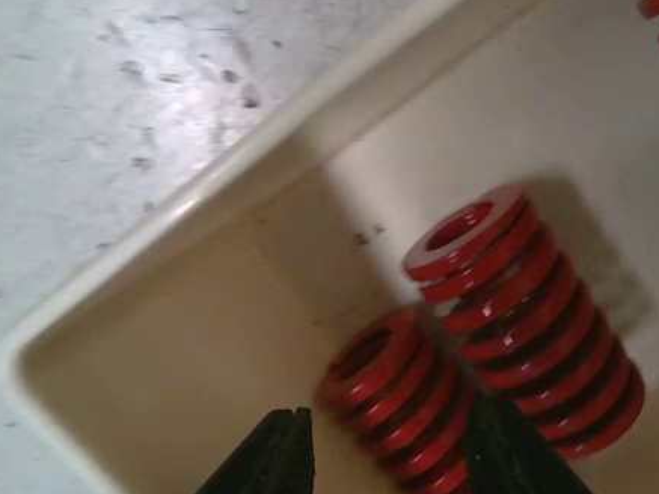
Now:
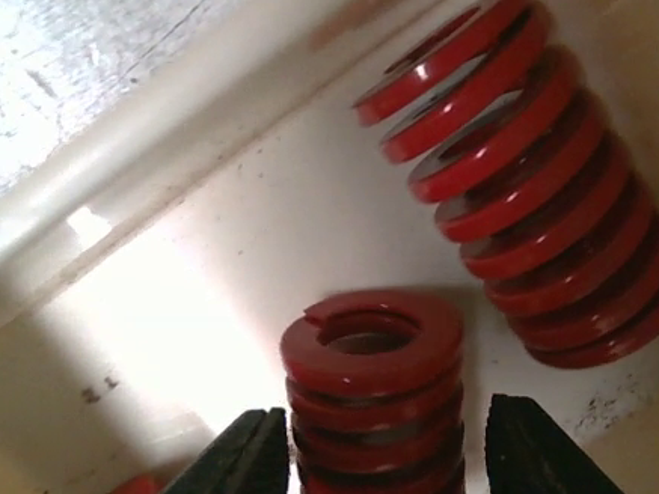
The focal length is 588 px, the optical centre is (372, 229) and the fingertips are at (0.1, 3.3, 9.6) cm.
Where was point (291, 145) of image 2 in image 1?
[549, 20]
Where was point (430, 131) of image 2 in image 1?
out of view
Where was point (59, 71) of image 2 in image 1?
out of view
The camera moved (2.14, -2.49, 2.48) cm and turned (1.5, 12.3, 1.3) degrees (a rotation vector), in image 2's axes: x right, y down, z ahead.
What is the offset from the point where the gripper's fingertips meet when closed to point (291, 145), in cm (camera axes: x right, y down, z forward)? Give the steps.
Match in image 1: (549, 20)
Lens distortion: small
With the camera's turn undone = (549, 20) rotated by (-1.5, -12.3, -1.3) degrees = (413, 43)
Parallax in x = 413 - 291 = 122 px
Pixels from centre = 413 - 372 = 41 px
Depth = (focal length × move right - pixels from centre × move ahead) / parallax = (588 × 2.14 - 41 × 2.48) / 122 = (1258.32 - 101.68) / 122 = 1156.64 / 122 = 9.5 cm
Right of the camera = (x - centre x) × depth / focal length = (291 - 372) × 9.5 / 588 = -1.3 cm
Down from the camera = (y - centre y) × depth / focal length = (145 - 229) × 9.5 / 588 = -1.4 cm
From the fingertips = (right, down, depth) - fingertips = (-1.3, -1.4, 9.5) - (0.1, 3.3, 9.6) = (-1.4, -4.7, -0.1) cm
Between the fingers? no
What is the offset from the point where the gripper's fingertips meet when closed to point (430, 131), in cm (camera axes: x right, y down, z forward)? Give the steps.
Match in image 1: out of view, so can't triangulate
Depth by eye ≈ 7.9 cm
Right of the camera = (x - centre x) × depth / focal length = (430 - 372) × 7.9 / 588 = 0.8 cm
Down from the camera = (y - centre y) × depth / focal length = (131 - 229) × 7.9 / 588 = -1.3 cm
From the fingertips = (right, down, depth) - fingertips = (0.8, -1.3, 7.9) - (0.1, 3.3, 9.6) = (0.7, -4.6, -1.7) cm
Between the fingers? no
